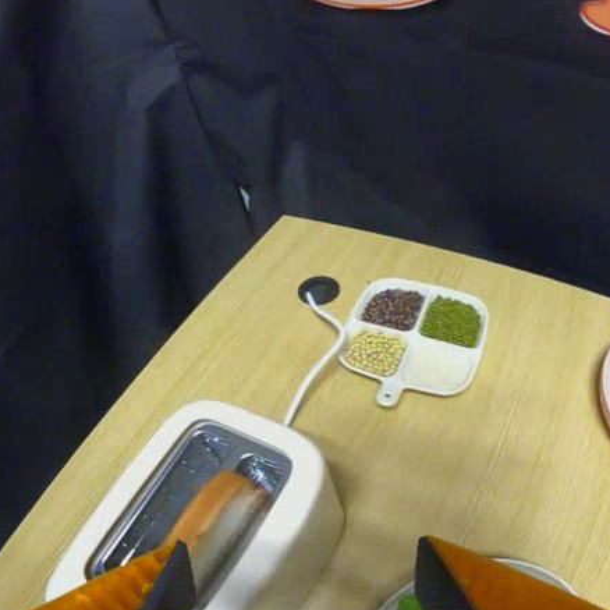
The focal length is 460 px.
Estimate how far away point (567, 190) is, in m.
0.514
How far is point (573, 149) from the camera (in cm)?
45.4
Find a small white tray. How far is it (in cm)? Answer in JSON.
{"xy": [438, 368], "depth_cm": 47.4}
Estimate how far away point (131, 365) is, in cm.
93.4
